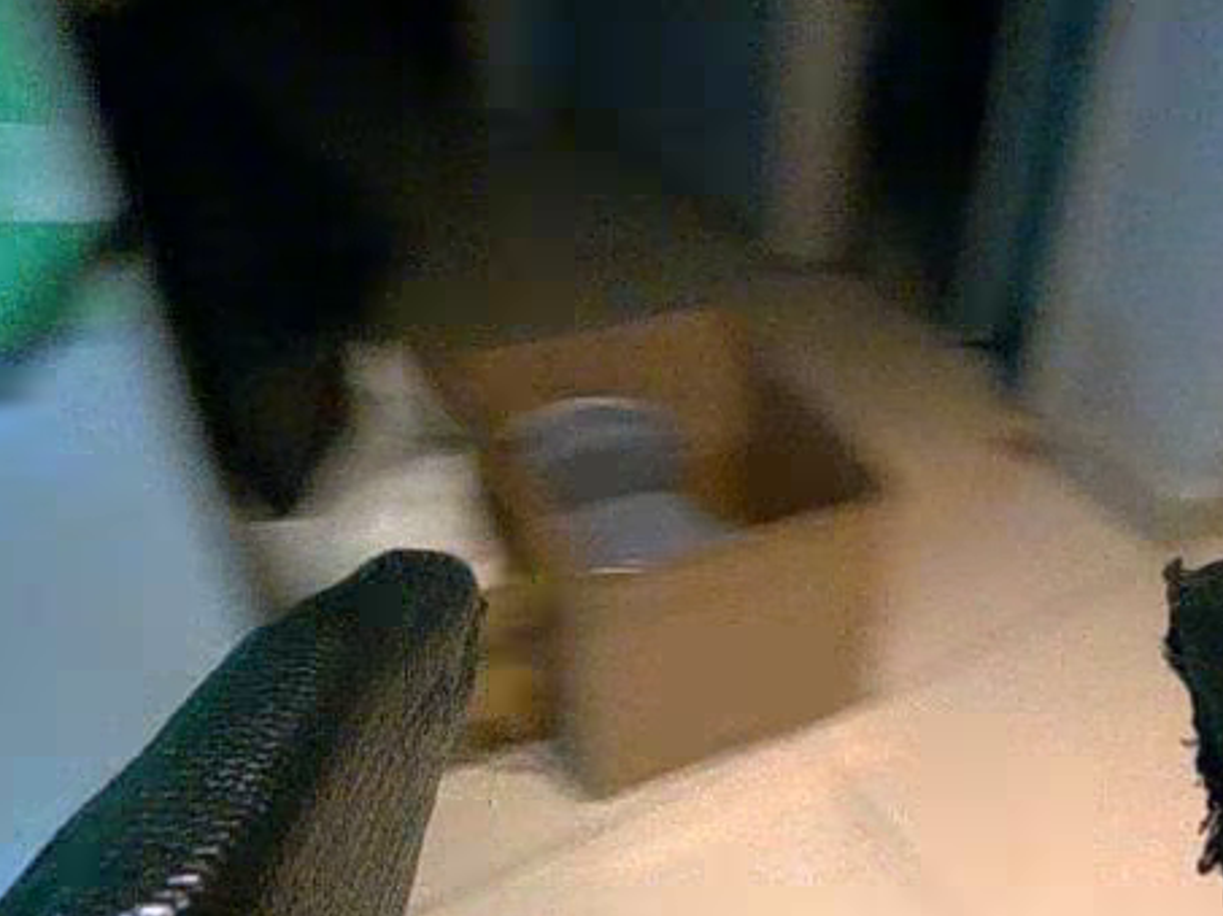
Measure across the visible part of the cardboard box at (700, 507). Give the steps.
Actual size ≈ 29.4 cm
Opposite edges: (534, 568), (856, 451)
Apparent size = sqrt((856 - 534)^2 + (568 - 451)^2) = 343 px
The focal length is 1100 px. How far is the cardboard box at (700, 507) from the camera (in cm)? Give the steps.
Distance from the camera = focal length * actual size / apparent size = 1100 * 29.4 / 343 = 94.3 cm
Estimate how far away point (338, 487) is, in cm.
81.8
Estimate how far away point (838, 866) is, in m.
0.912
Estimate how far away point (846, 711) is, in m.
1.026
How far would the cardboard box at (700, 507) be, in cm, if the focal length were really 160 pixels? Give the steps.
Distance from the camera = focal length * actual size / apparent size = 160 * 29.4 / 343 = 13.7 cm
